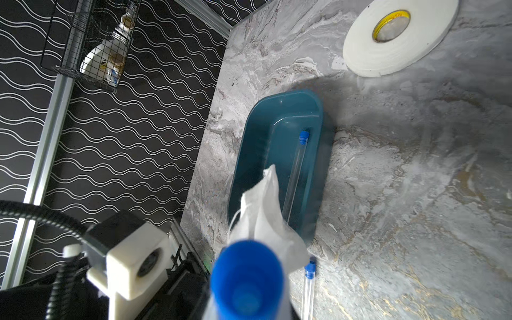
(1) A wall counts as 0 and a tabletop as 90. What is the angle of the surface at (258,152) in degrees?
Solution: 10 deg
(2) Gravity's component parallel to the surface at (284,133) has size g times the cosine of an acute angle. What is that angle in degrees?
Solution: 89 deg
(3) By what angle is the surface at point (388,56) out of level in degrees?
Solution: 5 deg
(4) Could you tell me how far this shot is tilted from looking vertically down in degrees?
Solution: 49 deg
